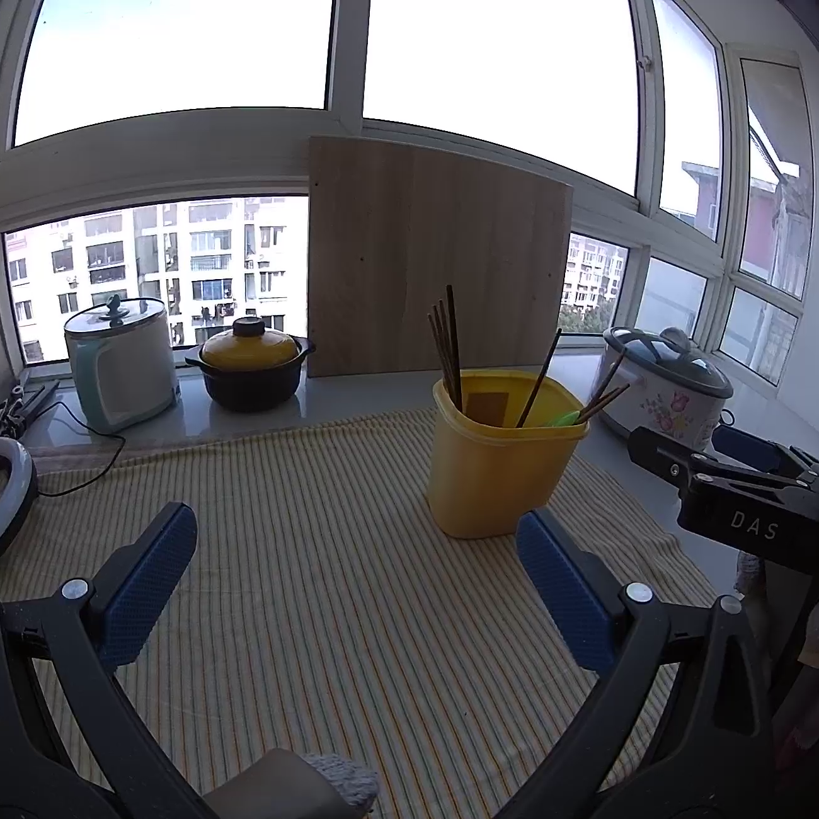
If the robot picked up the yellow plastic container @ column 489, row 476, which horizontal direction would it need to carry it to reach the yellow lid @ column 248, row 345?
left
In the picture, would the wooden board @ column 406, row 223 be moved right or left to get to the yellow lid @ column 248, row 345?
left
Toward the striped cloth @ column 325, row 621, how far does the wooden board @ column 406, row 223 need to go in each camera direction: left/right, up/down, forward/back? A rough figure will do.
left by 0.11 m, down by 0.48 m, back by 0.32 m
Which is it for the yellow plastic container @ column 489, row 476 to reach the yellow lid @ column 248, row 345: farther from the camera, or closer to it?
farther
With the yellow plastic container @ column 489, row 476 as the fixed target, is the wooden board @ column 406, row 223 moved down or up in the image?
down
Should the striped cloth @ column 325, row 621 go down or up in the frame in order to reach the yellow lid @ column 248, row 345?
up
